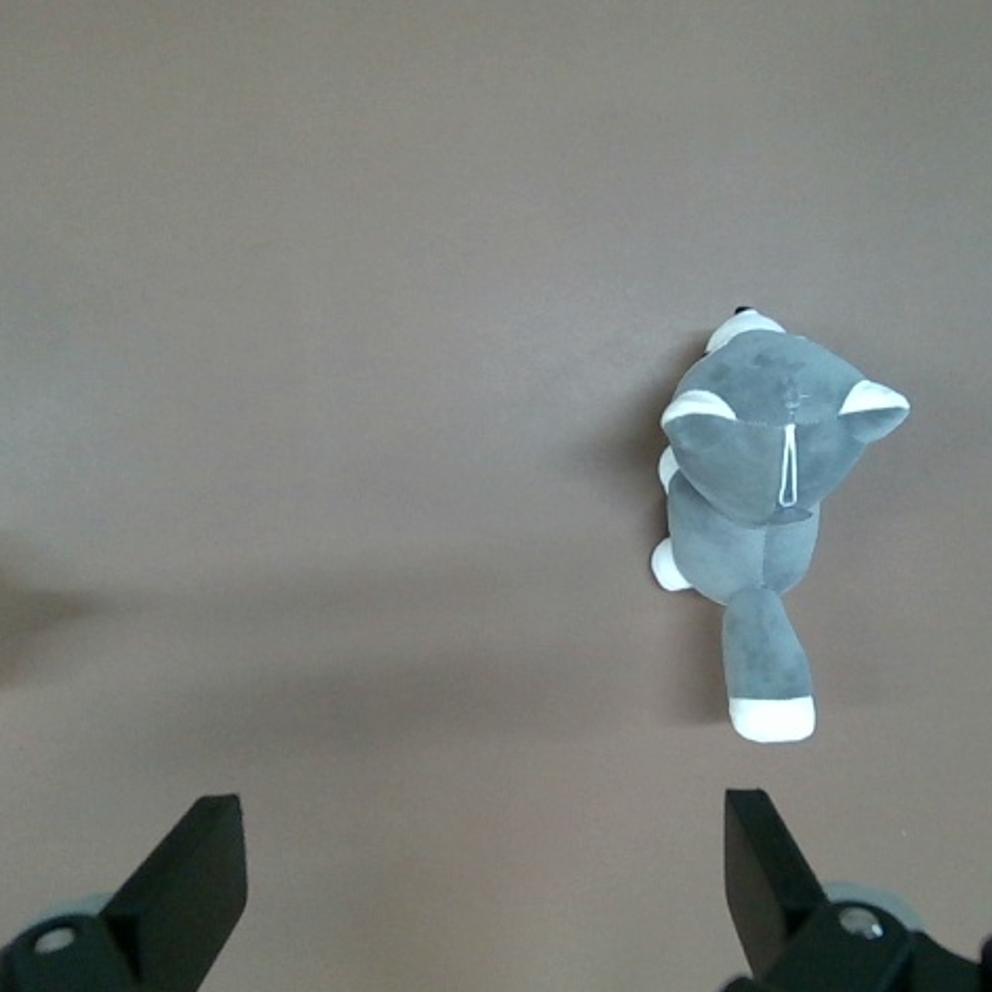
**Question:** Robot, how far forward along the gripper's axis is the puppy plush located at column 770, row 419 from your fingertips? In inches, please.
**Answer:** 11.6 inches.

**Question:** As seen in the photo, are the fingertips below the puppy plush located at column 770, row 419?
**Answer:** Yes.

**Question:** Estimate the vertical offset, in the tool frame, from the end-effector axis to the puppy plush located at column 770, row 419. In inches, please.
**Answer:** Up 2.9 inches.

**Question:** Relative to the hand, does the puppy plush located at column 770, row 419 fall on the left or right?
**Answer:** Right.

